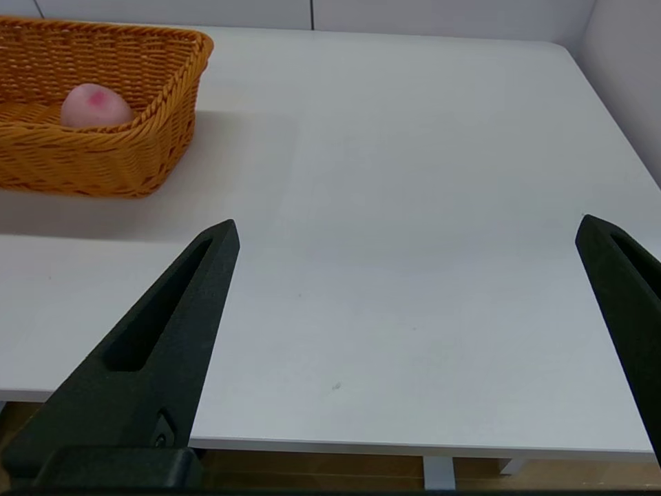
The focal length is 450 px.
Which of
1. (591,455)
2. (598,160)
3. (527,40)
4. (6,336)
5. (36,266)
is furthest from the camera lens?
(527,40)

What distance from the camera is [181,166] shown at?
425mm

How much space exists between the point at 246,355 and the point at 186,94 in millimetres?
239

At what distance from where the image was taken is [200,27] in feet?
2.18

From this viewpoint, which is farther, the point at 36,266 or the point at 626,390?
the point at 36,266

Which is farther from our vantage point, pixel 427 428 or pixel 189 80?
pixel 189 80

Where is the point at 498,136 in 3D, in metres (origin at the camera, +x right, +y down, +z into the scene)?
(0.170, -0.113, 0.438)

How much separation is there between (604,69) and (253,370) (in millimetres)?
564

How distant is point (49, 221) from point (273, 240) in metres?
0.19

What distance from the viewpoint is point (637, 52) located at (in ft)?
1.54

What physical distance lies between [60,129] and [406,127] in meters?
0.30

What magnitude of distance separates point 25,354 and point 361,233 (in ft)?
0.78

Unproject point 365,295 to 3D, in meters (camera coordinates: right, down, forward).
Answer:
(0.025, 0.033, 0.310)

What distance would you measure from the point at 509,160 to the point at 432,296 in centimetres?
18.5

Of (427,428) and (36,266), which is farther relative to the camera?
(36,266)

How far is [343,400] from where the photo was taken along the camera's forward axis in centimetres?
25.8

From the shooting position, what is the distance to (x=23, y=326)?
1.014 feet

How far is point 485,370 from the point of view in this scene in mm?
264

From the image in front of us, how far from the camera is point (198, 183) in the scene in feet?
1.33

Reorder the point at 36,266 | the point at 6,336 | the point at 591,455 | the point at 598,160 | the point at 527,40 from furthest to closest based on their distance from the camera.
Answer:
1. the point at 527,40
2. the point at 598,160
3. the point at 36,266
4. the point at 6,336
5. the point at 591,455

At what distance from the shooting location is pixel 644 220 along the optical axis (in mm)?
345

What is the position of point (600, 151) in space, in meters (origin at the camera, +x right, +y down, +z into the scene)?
(0.264, -0.095, 0.414)

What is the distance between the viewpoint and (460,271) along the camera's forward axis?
0.32 metres
